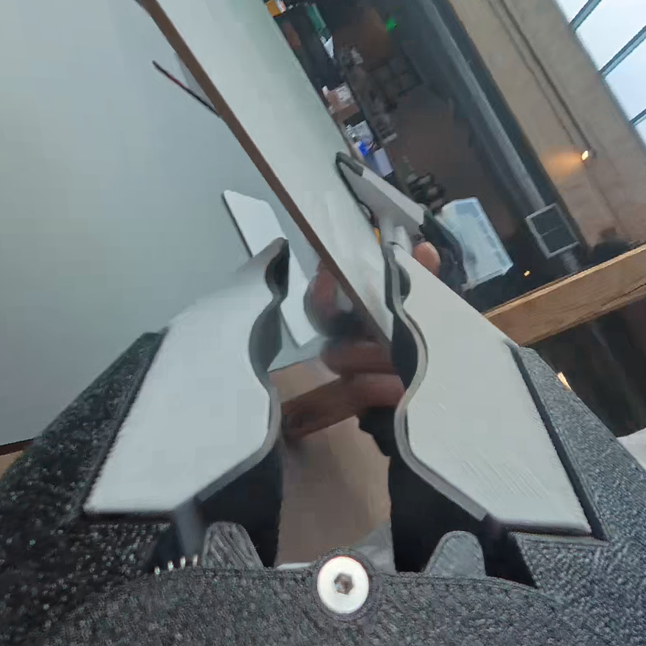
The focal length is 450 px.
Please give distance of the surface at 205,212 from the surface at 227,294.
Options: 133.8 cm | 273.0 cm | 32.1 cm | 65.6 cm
65.6 cm
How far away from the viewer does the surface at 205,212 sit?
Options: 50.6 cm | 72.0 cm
72.0 cm
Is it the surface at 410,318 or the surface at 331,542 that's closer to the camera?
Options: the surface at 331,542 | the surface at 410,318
the surface at 410,318
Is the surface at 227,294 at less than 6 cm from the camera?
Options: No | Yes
No
